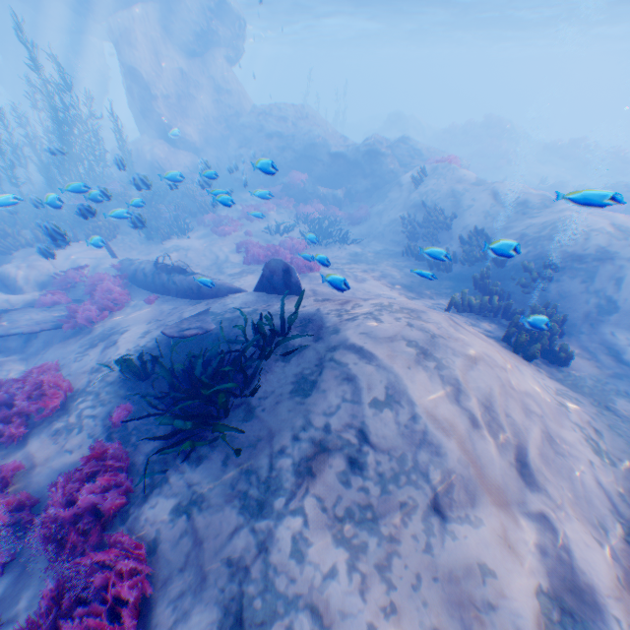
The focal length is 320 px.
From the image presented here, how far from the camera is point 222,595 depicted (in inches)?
121

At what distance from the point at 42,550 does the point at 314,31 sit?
53798 millimetres

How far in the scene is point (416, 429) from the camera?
3.72 m

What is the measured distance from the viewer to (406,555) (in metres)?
3.02

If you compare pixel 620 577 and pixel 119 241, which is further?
pixel 119 241

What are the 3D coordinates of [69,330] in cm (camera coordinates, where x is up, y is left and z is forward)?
(-49, 795, 1020)

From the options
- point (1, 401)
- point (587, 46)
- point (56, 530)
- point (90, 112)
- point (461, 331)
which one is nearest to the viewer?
point (56, 530)

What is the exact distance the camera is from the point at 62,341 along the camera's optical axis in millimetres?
9695

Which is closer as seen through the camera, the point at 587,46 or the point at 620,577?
the point at 620,577

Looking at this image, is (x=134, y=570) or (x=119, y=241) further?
(x=119, y=241)

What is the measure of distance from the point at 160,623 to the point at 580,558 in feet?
14.3

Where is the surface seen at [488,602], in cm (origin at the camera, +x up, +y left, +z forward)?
(-259, -157, 284)

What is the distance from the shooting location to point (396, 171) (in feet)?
63.8

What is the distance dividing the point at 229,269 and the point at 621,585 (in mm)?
12956

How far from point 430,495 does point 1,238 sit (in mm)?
18620

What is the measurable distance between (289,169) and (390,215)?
827cm

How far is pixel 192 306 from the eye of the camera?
30.7ft

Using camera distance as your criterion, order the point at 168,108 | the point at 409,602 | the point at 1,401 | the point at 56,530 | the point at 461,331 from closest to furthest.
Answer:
the point at 409,602 → the point at 56,530 → the point at 461,331 → the point at 1,401 → the point at 168,108

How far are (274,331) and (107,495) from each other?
3.08 meters

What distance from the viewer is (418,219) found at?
15594 mm

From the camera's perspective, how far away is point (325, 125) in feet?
80.2

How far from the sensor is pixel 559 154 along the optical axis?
29.5 metres

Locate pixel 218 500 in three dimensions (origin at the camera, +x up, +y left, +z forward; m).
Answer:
(-2.24, 1.17, 3.80)
